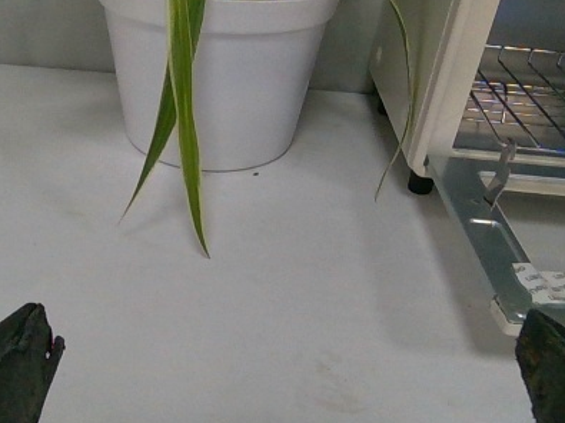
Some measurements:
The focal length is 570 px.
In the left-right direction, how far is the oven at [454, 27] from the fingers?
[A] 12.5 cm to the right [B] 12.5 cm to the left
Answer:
[A]
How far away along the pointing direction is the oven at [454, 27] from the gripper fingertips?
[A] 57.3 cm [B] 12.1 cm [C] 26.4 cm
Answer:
[C]
